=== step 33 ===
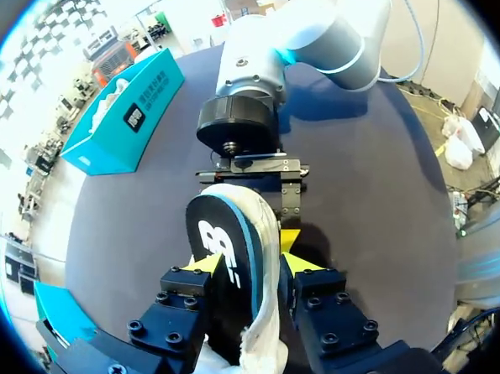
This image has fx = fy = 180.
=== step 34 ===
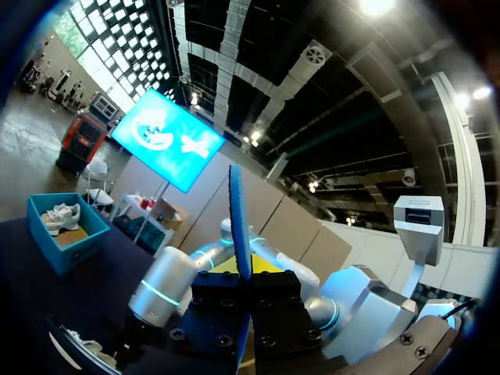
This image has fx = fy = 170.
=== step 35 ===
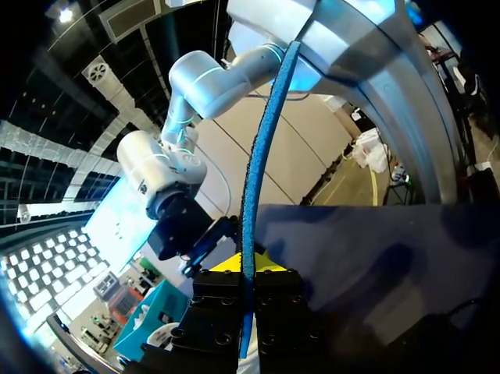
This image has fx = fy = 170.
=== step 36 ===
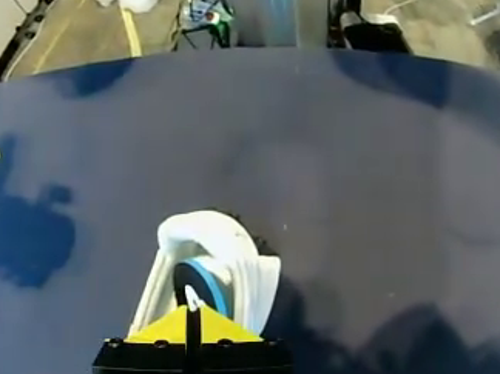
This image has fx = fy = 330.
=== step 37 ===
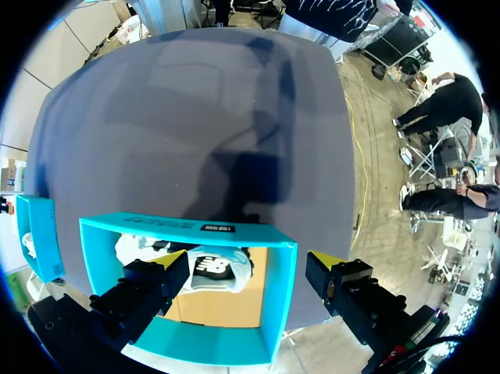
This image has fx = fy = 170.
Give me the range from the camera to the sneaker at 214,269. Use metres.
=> around 0.285 metres
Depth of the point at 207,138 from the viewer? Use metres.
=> around 0.343 metres
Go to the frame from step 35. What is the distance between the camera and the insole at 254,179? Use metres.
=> around 0.078 metres
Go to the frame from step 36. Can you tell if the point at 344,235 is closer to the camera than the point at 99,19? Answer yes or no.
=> yes
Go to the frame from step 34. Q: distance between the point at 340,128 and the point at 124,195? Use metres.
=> around 5.518 metres
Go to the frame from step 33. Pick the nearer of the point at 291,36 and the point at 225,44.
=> the point at 291,36
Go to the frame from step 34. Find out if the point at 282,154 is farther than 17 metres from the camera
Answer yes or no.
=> no
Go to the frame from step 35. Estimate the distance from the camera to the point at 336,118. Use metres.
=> around 2.364 metres
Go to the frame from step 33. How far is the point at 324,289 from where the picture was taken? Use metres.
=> around 0.068 metres
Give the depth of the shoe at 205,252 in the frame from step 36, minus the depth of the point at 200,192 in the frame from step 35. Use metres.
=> -2.033 metres
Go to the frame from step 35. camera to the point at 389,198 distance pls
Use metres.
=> around 0.686 metres
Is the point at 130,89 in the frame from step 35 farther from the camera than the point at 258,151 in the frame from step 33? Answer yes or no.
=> yes
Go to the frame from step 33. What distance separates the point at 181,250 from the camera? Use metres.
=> around 0.242 metres
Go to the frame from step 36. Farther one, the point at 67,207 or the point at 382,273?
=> the point at 67,207
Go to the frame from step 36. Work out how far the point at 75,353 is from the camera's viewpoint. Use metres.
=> around 0.271 metres
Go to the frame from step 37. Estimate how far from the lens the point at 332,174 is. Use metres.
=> around 0.373 metres
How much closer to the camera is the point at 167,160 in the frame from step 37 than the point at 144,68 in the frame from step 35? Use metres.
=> 2.587 metres
